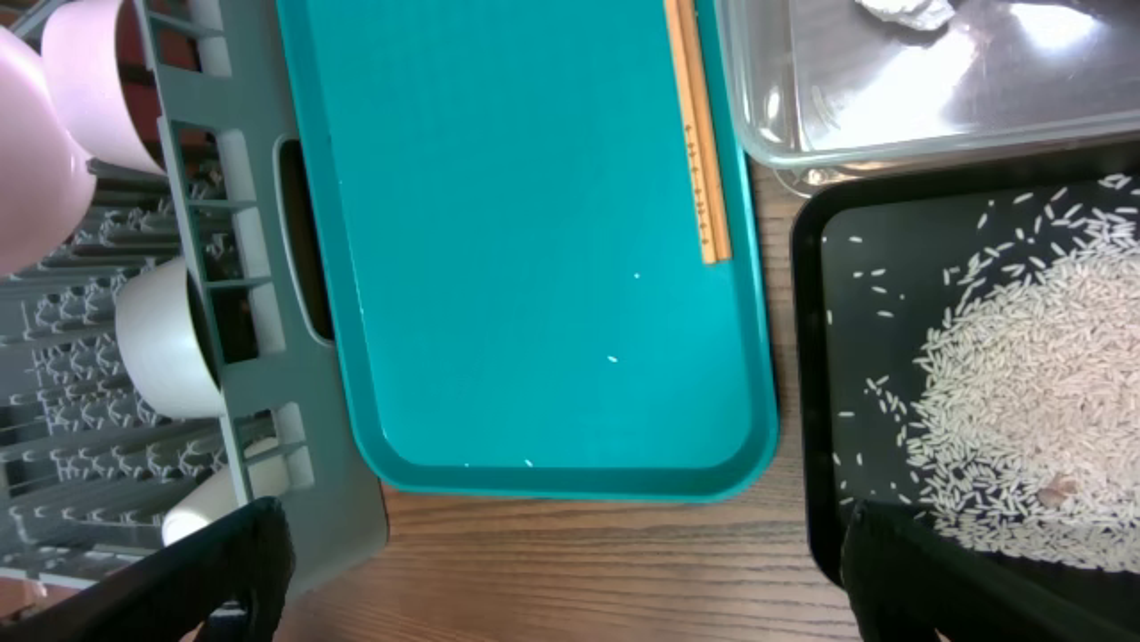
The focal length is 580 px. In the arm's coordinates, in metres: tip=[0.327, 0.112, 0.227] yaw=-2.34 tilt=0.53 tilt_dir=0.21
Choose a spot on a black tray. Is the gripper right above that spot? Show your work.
Black tray: pixel (923, 238)
Where the gripper would land: (756, 333)
Error right in the image ≈ 0.070 m
Error up in the image ≈ 0.048 m
Image right, in the arm's axes = (cos(yaw), sin(yaw)) = (cos(-2.34), sin(-2.34)) = (-0.696, -0.718)
Image up, in the arm's axes = (-sin(yaw), cos(yaw)) = (0.718, -0.696)
Move = error right · image right + error up · image up = 0.070 · (-0.696, -0.718) + 0.048 · (0.718, -0.696) = (-0.014, -0.084) m
Target = tip + move = (0.327, 0.112) + (-0.014, -0.084) = (0.313, 0.028) m
Length of the move = √((-0.014)² + (-0.084)²) = 0.085 m
Lined up (within 0.02 m)? 0.085 ≥ 0.02, so no
